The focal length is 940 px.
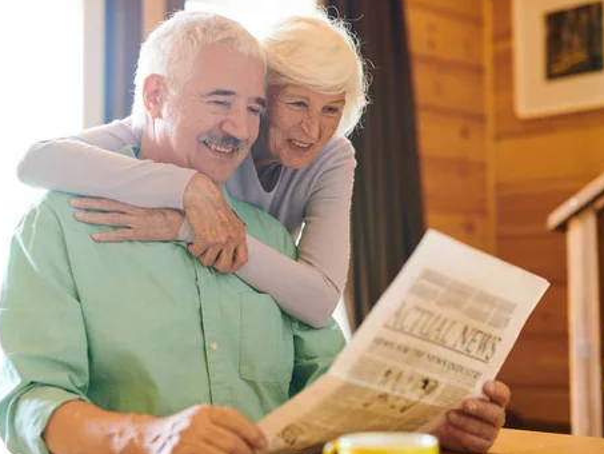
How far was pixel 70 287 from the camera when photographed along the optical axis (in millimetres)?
1285

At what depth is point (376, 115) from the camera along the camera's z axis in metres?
3.69

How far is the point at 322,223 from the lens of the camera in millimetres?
1628

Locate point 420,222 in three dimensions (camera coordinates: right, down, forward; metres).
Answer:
(0.48, -0.02, 3.81)

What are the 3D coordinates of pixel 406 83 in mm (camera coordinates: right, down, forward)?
(421, -581, 3818)

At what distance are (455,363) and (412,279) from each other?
0.19 metres

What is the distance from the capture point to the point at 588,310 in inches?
100

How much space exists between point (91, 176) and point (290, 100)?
405 millimetres

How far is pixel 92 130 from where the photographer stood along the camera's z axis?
5.05 ft

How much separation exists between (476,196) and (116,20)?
201 cm

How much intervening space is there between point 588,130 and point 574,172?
0.19 m

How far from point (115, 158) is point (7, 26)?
5.71ft

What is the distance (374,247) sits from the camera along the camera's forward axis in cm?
361

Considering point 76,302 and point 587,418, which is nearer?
point 76,302

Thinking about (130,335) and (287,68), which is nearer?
(130,335)

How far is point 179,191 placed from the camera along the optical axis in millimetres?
1370

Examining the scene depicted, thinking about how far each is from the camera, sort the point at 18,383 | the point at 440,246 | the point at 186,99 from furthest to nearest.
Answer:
the point at 186,99 → the point at 18,383 → the point at 440,246

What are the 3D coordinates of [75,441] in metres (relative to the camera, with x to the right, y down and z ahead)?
(-0.27, 0.25, 1.11)

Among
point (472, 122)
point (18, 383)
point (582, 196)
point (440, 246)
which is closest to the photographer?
point (440, 246)

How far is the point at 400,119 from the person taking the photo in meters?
3.80

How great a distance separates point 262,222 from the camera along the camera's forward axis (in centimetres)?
159

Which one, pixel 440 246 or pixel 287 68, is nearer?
pixel 440 246

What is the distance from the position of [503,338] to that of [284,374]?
44 centimetres
